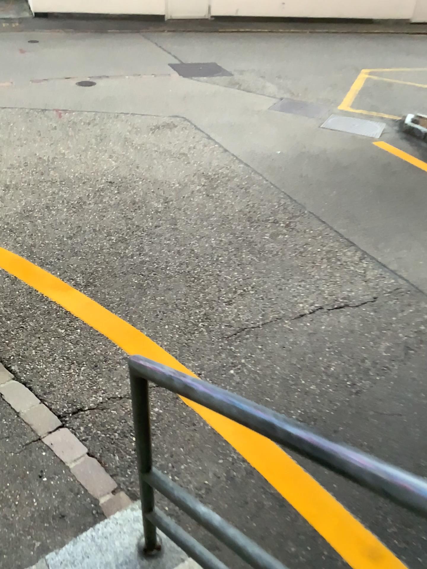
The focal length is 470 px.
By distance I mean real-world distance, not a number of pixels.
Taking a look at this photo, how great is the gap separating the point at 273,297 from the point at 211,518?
190 centimetres

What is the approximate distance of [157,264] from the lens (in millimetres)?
3145

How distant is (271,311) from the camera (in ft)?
9.15

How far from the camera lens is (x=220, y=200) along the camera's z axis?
153 inches

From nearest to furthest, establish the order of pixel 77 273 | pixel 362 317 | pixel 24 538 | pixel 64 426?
pixel 24 538 → pixel 64 426 → pixel 362 317 → pixel 77 273

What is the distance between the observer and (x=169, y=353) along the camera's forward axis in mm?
2475

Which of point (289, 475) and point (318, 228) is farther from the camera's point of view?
point (318, 228)

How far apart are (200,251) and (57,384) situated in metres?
1.39

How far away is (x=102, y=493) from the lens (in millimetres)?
1846

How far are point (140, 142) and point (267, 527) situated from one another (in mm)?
4001

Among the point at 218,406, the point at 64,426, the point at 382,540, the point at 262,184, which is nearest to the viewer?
the point at 218,406

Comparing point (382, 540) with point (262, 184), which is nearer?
point (382, 540)

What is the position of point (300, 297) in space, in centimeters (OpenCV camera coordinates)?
(54, 12, 290)

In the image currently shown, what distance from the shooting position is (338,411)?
7.31 feet

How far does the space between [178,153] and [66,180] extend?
1.15m

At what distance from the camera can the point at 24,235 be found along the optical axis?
3.37 meters

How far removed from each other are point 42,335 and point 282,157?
10.0 feet

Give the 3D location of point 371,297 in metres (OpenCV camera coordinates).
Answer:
(0.98, 0.12, 2.90)

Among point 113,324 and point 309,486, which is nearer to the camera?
point 309,486

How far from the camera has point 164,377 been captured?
92 centimetres

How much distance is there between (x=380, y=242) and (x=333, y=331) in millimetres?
1130

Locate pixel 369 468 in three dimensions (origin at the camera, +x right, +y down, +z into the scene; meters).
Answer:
(0.20, 0.24, 0.60)

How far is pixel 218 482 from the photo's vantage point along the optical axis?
6.21 ft
